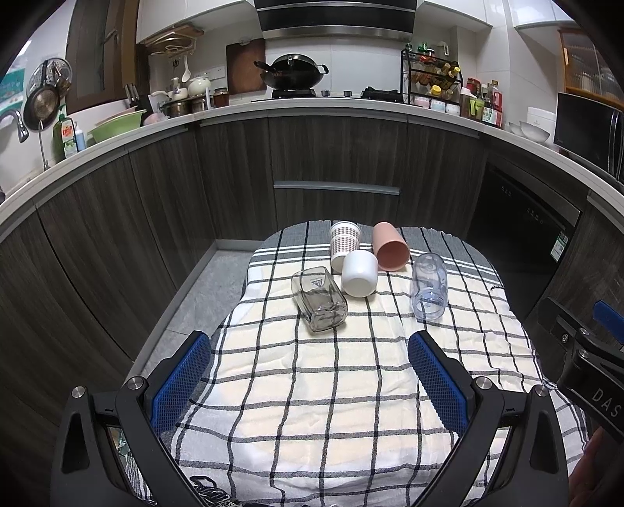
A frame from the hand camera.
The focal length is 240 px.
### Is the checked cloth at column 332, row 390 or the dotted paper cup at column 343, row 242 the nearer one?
checked cloth

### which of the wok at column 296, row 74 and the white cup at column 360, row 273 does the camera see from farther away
wok

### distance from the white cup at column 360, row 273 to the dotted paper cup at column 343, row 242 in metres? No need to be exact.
0.10

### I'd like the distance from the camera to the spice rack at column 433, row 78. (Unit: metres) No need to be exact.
0.92

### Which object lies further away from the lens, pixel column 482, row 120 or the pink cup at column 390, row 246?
pixel column 482, row 120

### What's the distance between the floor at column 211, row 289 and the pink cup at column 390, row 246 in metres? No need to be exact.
0.95

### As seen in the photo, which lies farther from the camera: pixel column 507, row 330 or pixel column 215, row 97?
pixel column 215, row 97

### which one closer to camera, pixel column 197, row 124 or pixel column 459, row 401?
pixel column 459, row 401

